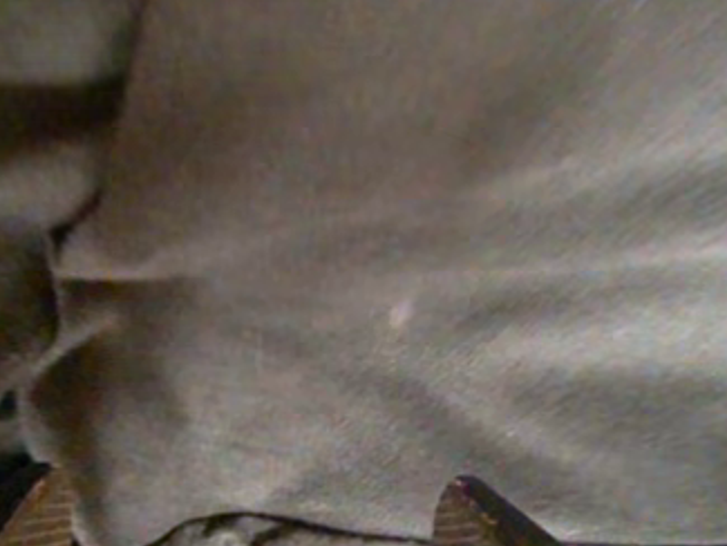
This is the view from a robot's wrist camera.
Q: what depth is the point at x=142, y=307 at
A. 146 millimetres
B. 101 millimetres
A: A
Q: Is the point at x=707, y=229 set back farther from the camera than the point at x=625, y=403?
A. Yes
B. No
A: B
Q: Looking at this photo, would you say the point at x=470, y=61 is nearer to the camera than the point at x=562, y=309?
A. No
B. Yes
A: B
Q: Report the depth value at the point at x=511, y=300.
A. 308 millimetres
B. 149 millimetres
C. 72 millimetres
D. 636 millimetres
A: B
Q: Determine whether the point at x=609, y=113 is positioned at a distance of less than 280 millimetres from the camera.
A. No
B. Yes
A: B
